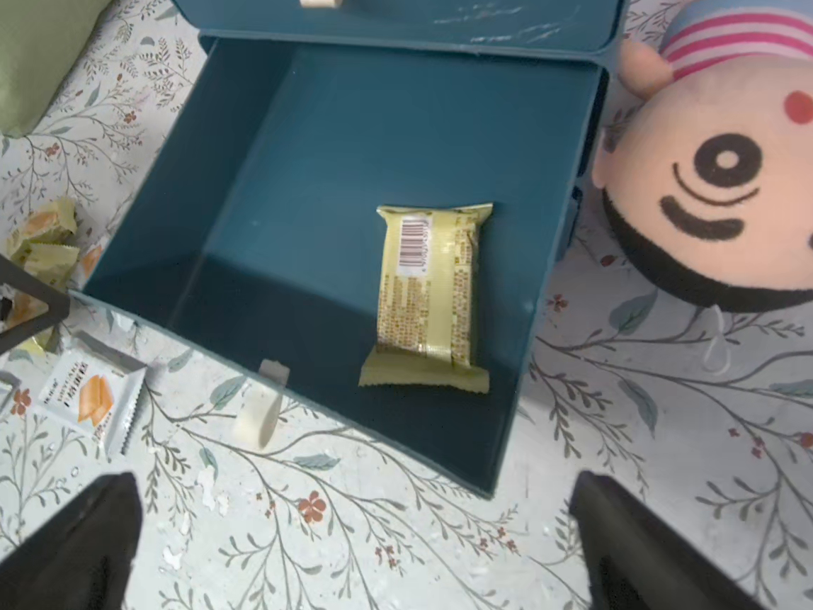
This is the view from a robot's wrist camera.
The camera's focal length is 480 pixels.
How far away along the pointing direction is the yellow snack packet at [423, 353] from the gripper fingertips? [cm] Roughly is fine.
10 cm
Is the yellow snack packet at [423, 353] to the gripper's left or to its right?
right
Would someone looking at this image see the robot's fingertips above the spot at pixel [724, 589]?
yes
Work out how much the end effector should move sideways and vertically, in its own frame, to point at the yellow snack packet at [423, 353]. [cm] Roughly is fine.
right: 3 cm, down: 5 cm
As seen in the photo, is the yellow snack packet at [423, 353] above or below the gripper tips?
above
